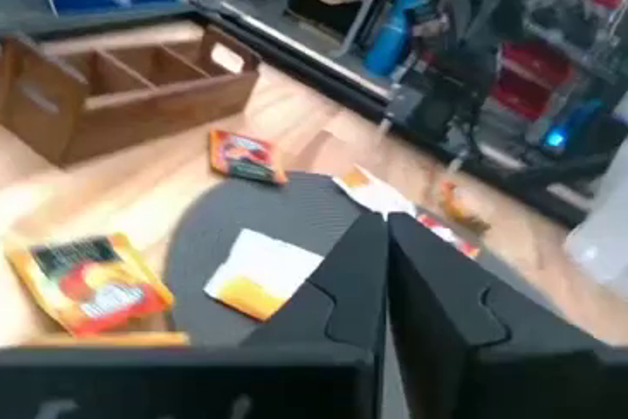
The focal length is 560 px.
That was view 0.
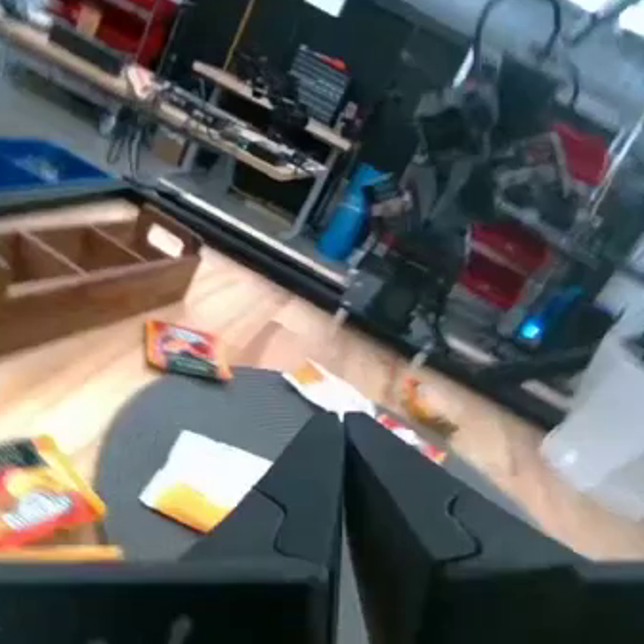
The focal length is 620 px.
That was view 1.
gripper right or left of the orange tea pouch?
right
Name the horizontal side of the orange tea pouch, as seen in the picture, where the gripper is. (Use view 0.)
right
